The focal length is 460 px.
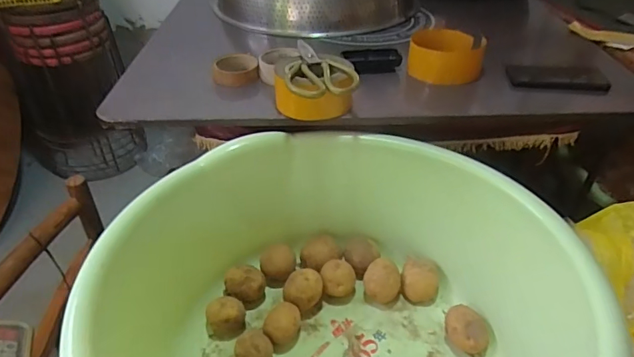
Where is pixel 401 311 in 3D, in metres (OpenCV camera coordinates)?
(0.134, 0.210, 0.733)

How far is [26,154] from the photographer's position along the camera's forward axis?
64.24 inches

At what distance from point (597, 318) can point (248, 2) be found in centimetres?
95.6

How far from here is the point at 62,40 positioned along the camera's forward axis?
135.4 cm

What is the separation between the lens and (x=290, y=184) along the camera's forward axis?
2.601 feet

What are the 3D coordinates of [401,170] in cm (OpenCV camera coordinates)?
(13.9, -1.4, 75.8)

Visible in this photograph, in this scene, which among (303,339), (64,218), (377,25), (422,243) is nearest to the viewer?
(303,339)

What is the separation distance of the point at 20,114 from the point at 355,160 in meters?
1.26

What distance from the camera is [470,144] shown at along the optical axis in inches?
33.16

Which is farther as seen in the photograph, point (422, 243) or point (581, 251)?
point (422, 243)

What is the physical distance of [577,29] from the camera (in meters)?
1.03

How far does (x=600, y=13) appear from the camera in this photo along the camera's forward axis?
3.730 feet

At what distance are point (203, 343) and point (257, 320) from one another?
8.7cm

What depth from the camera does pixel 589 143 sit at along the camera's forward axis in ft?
4.16

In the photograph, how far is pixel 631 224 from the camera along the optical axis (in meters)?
0.61

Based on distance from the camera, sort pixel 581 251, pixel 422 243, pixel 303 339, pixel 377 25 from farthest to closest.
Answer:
1. pixel 377 25
2. pixel 422 243
3. pixel 303 339
4. pixel 581 251

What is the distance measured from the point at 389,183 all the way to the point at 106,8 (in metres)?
1.28

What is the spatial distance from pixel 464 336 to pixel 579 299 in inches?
7.56

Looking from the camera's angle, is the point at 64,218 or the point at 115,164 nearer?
the point at 64,218

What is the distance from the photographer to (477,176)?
670 mm

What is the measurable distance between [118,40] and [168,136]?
0.40 meters

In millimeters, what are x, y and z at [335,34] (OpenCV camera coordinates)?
(42, -321, 1037)

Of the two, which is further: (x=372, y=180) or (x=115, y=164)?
(x=115, y=164)
